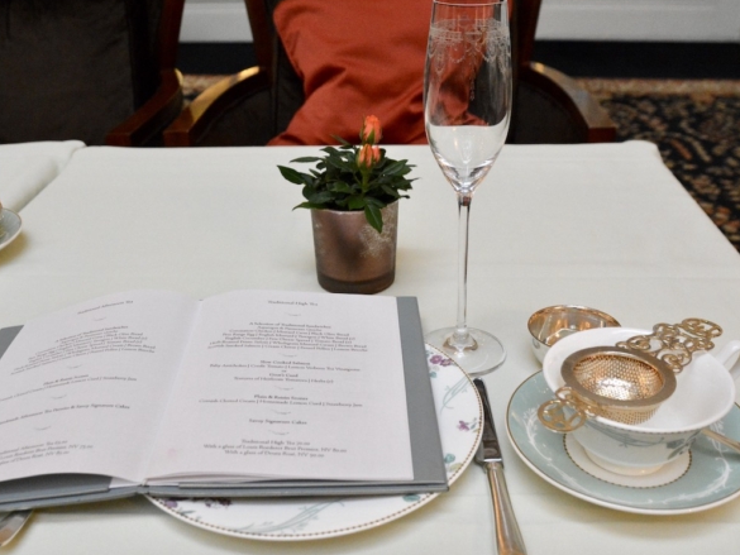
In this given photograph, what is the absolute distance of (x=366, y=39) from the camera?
4.38ft

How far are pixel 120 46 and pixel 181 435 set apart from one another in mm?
1260

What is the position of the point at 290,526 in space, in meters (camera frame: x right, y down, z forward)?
(-0.04, 0.14, 0.40)

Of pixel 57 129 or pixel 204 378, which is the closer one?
pixel 204 378

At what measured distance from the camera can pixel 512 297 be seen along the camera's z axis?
645 millimetres

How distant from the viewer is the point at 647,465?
42 cm

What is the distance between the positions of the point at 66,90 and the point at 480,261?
3.80 ft

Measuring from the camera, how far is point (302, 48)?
54.2 inches

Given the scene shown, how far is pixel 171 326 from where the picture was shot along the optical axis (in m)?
0.55

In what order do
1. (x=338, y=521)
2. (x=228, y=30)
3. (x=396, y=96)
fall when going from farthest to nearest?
(x=228, y=30) → (x=396, y=96) → (x=338, y=521)

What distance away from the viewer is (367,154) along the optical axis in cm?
61

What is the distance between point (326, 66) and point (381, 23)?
131mm

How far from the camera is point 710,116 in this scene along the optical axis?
2701mm

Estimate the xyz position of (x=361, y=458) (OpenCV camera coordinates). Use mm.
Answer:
(-5, 106, 426)

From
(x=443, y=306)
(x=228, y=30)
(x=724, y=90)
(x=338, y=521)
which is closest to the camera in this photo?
(x=338, y=521)

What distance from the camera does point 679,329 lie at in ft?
1.60

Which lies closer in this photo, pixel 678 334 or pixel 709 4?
pixel 678 334

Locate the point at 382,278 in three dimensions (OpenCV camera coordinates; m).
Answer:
(0.01, 0.00, 0.66)

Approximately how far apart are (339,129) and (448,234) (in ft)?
1.97

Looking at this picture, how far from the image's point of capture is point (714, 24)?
3.50 metres

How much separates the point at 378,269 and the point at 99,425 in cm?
29

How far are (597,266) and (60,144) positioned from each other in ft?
2.45

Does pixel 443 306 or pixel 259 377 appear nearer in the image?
pixel 259 377
